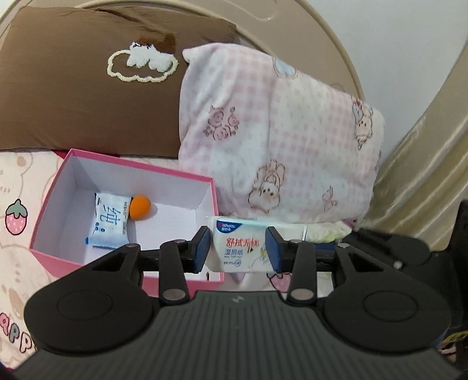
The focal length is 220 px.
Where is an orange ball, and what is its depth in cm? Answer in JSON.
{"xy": [139, 207], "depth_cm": 39.5}
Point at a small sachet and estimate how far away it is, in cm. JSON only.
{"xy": [110, 219], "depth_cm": 34.6}
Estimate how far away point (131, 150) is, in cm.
46.7
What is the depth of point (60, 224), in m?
0.302
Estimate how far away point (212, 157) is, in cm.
46.3
